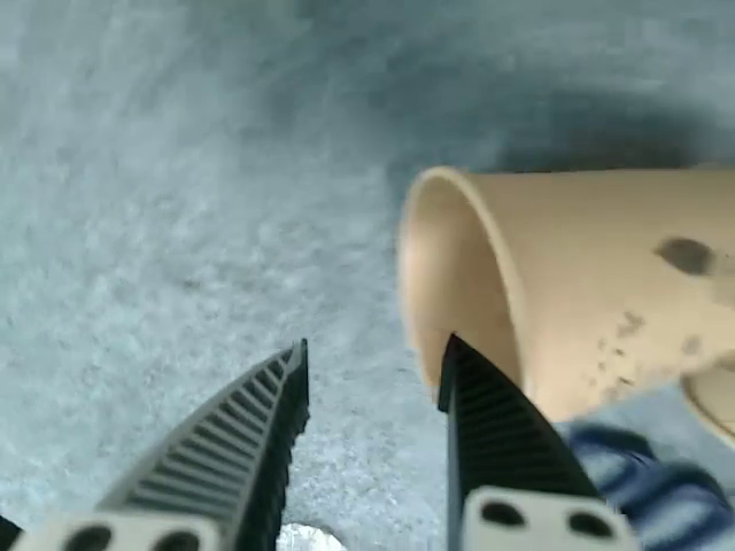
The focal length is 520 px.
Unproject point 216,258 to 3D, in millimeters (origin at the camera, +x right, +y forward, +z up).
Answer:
(-61, 227, 5)

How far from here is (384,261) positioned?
21.9cm

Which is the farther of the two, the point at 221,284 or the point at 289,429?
the point at 221,284

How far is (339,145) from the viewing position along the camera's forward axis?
201mm

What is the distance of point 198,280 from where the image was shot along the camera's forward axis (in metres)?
0.231

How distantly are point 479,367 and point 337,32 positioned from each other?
0.442 feet

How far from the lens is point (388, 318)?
0.746 ft

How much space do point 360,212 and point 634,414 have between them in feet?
0.456

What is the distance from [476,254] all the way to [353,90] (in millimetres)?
76

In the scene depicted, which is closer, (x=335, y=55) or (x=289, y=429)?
(x=289, y=429)

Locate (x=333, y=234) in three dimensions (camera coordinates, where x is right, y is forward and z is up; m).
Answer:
(-0.010, 0.217, 0.015)

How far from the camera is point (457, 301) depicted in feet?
0.600

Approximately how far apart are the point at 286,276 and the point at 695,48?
16.8 centimetres

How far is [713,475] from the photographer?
0.733 feet

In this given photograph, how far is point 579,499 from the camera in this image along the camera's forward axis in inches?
3.06

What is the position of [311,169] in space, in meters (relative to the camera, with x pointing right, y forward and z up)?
(-0.018, 0.206, 0.040)

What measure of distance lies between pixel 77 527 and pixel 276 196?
0.507 ft

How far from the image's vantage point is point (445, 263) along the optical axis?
0.588 feet

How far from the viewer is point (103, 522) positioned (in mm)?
73

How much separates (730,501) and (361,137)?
0.224 meters

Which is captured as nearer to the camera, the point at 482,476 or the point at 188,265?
the point at 482,476

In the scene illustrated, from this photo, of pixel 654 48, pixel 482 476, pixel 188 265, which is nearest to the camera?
pixel 482 476

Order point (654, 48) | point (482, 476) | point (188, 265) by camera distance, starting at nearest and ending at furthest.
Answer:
point (482, 476) → point (654, 48) → point (188, 265)
